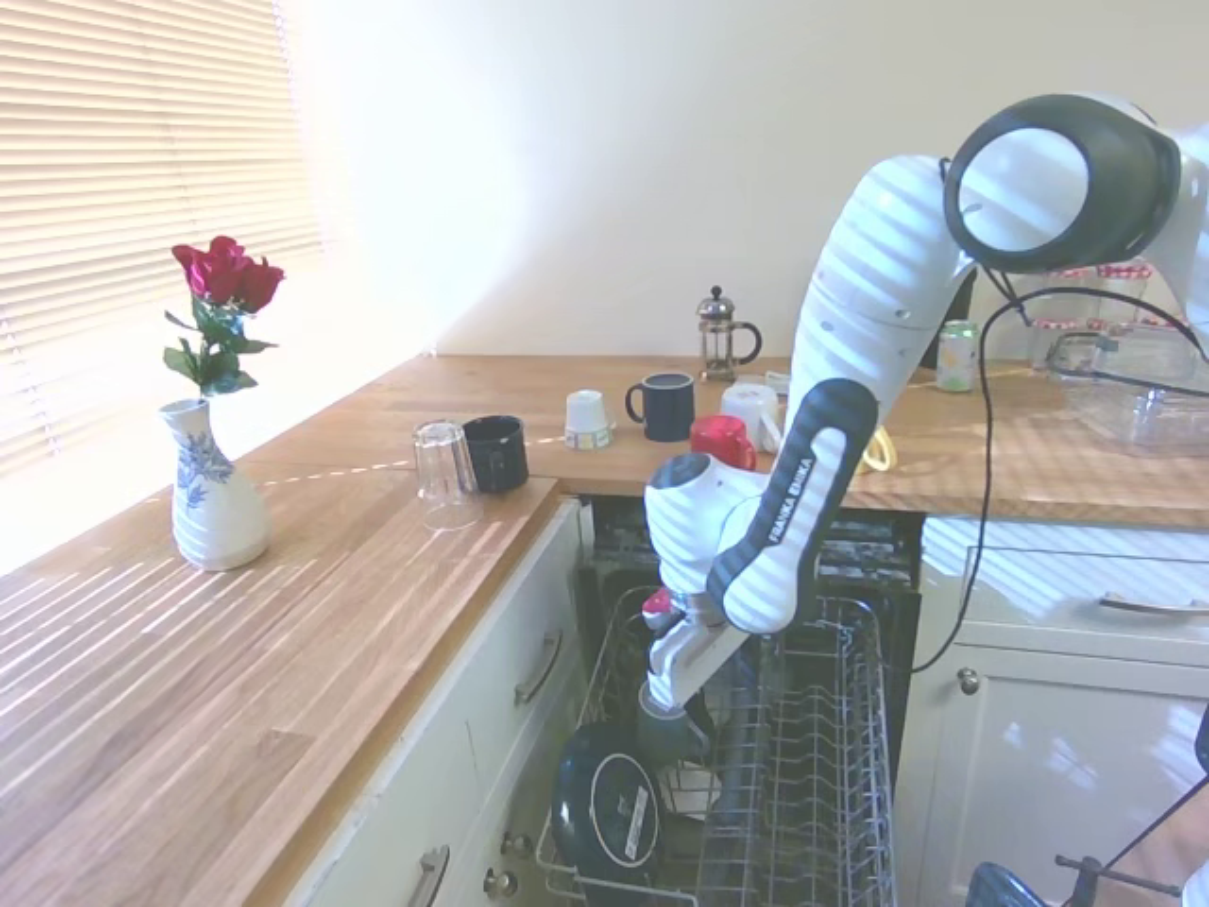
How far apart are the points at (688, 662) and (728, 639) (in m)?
0.07
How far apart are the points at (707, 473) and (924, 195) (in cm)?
31.9
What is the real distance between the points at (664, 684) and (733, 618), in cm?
16.2
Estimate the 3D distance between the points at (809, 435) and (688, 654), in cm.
32.2
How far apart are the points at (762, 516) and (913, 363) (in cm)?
17.5
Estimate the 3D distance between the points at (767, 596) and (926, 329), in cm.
25.7
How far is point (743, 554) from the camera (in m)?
0.66
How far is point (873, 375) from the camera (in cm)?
59.6
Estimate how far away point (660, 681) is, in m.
0.80
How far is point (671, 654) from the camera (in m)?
0.79
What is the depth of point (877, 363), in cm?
59.5
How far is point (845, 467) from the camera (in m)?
0.61
